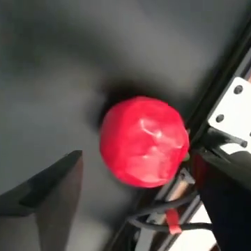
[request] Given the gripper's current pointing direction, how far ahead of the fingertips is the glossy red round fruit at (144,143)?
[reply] ~4.7 cm
